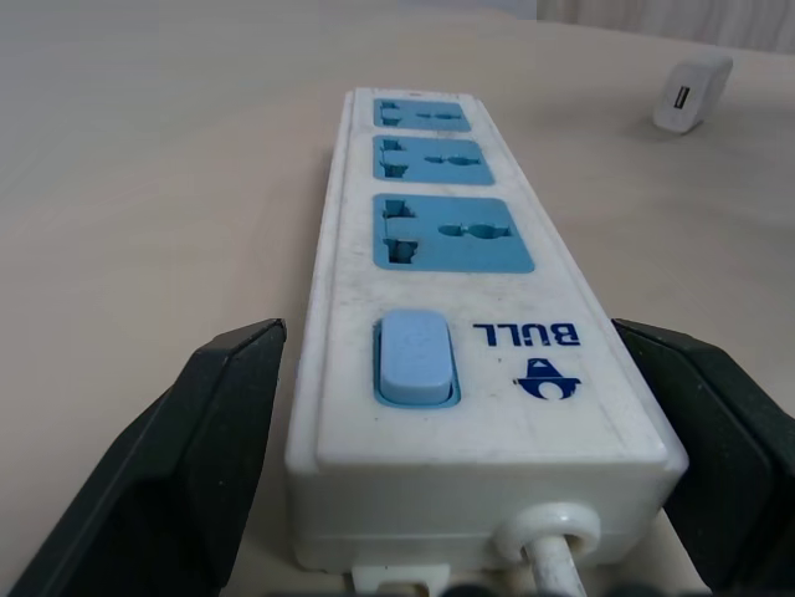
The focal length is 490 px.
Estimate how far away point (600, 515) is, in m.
0.074
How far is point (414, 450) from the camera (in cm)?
6.6
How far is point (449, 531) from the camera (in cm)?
7.6
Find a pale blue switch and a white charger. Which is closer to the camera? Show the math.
Pale blue switch: at (414, 358), depth ≈ 7.5 cm
White charger: at (691, 95), depth ≈ 25.9 cm
Comparison: 7.5 < 25.9
Answer: pale blue switch
